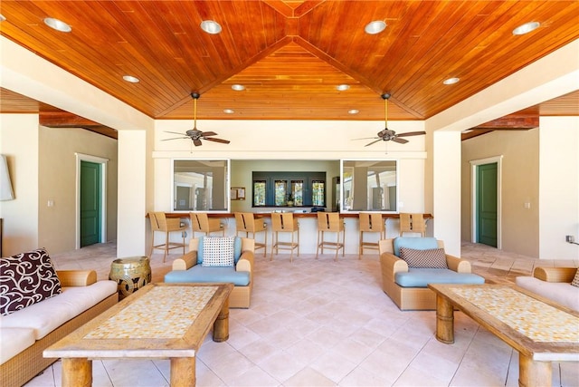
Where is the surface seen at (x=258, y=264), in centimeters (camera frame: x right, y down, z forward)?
(-59, 132, 487)

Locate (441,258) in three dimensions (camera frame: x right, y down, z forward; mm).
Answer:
(1896, 815, 3246)

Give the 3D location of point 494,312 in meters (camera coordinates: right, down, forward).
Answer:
(1.50, 0.87, 1.90)

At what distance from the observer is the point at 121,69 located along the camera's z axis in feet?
11.4

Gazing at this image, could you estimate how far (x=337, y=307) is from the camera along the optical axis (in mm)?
2986

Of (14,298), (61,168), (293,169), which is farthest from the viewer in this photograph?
(293,169)

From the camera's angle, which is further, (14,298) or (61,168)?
(61,168)

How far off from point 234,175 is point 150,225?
12.6 feet

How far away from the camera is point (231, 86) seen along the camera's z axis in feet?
13.7

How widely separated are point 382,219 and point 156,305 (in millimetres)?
4184

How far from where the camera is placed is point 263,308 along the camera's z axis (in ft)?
9.66

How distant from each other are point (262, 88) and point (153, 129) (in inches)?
116

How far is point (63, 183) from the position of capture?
223 inches

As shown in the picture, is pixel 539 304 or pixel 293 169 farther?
pixel 293 169

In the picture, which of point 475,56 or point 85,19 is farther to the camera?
point 475,56

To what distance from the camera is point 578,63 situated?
2.66m

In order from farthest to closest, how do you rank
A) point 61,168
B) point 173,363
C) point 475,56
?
point 61,168, point 475,56, point 173,363

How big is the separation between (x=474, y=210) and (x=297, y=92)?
19.2 ft

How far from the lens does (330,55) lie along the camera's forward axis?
11.0 feet

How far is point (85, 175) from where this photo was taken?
6.41m

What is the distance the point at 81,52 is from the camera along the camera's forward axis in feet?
9.96

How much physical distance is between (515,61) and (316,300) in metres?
3.78

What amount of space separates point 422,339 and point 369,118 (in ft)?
14.7
